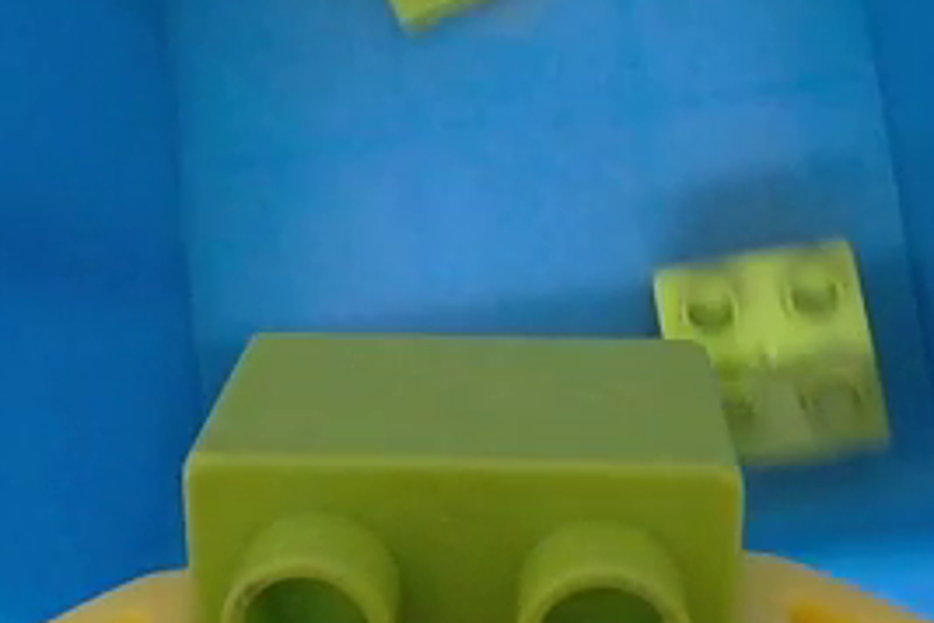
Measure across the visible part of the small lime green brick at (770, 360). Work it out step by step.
True span ≈ 3.2 cm
Endpoints: (751, 252), (789, 459)
Apparent span = √((789 − 751)² + (459 − 252)²) = 210 px
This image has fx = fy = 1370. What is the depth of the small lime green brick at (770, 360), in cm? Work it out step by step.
Depth = focal length × true span / apparent span = 1370 × 3.2 / 210 = 20.9 cm
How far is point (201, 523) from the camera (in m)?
0.078
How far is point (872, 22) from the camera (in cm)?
23.5
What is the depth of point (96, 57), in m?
0.216
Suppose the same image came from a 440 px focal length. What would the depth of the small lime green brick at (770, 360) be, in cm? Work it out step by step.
Depth = focal length × true span / apparent span = 440 × 3.2 / 210 = 6.7 cm
